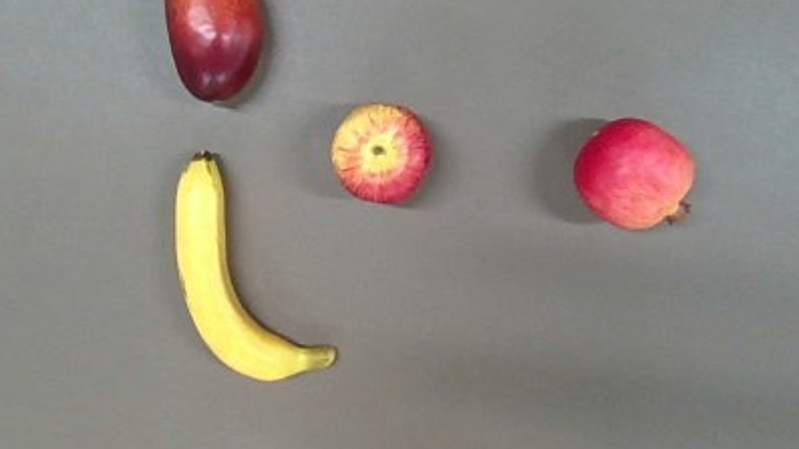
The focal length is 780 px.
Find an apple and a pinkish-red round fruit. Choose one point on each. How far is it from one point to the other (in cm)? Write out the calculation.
Apple: pixel (381, 152), depth ≈ 53.8 cm
Pinkish-red round fruit: pixel (634, 172), depth ≈ 52.3 cm
Offset in the image plane ≈ 17.0 cm
Depth offset = 53.8 − 52.3 = 1.5 cm
Distance = √(offset in the image plane² + depth offset²) = √(17.0² + 1.5²) = 17.1 cm
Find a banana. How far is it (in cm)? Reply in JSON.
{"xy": [260, 353], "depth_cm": 60.6}
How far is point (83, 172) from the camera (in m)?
0.617
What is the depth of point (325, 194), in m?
0.610
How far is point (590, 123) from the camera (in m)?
0.587
